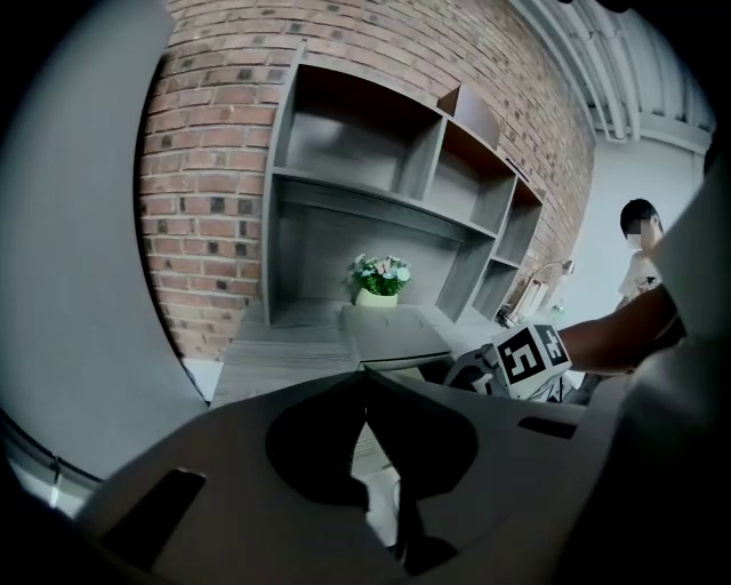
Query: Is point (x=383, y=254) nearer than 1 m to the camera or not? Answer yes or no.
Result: Yes
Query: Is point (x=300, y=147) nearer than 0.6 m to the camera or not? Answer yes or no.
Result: Yes
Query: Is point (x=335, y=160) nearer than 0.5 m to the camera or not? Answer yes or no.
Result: Yes
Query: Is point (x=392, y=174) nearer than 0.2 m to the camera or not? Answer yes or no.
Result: No
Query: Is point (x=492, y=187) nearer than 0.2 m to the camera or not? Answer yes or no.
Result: No
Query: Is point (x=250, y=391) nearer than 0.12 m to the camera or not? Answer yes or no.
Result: No
